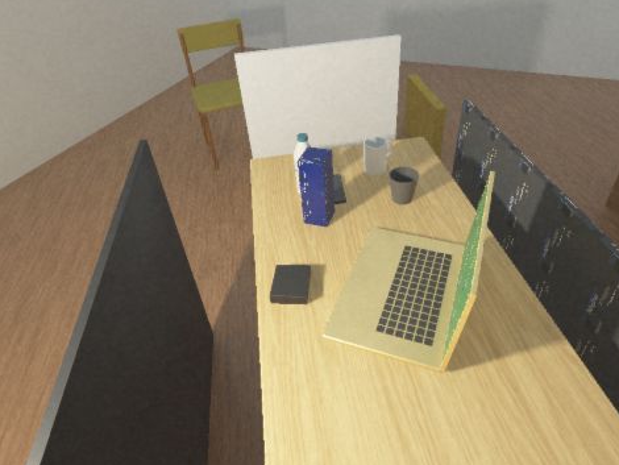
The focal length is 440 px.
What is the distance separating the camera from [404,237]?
1086mm

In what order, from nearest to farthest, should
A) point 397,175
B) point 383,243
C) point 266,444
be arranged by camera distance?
1. point 266,444
2. point 383,243
3. point 397,175

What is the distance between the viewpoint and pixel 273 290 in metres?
0.969

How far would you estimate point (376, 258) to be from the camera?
3.406 feet

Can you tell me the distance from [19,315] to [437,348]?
7.048 feet

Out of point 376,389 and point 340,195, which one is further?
point 340,195

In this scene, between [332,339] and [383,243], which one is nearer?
[332,339]

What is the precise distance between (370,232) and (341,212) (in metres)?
0.123

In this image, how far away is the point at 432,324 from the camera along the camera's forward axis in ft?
2.903

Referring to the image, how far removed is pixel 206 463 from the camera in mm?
1573

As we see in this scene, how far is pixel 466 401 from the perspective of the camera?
77.5cm

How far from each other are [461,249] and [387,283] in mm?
210

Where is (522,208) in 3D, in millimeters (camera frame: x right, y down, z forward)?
(570, -63, 1171)

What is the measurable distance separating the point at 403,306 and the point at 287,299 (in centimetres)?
24.6

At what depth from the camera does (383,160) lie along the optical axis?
1297 millimetres

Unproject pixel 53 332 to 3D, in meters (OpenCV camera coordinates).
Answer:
(-1.192, 0.466, 2.096)

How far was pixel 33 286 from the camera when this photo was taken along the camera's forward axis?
7.675 ft
